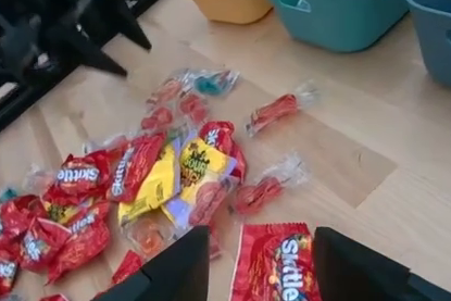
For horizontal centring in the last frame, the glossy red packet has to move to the right.
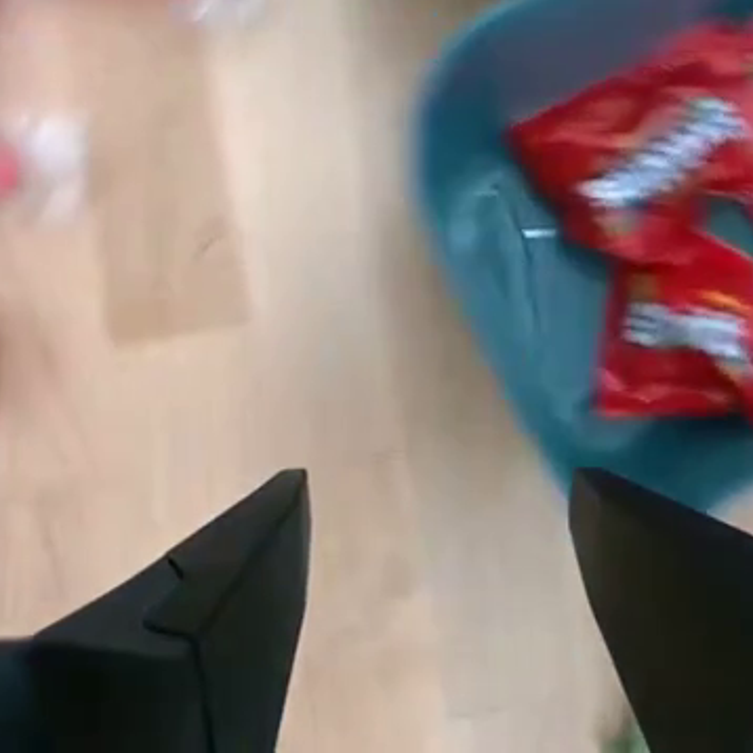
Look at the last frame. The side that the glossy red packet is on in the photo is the right.
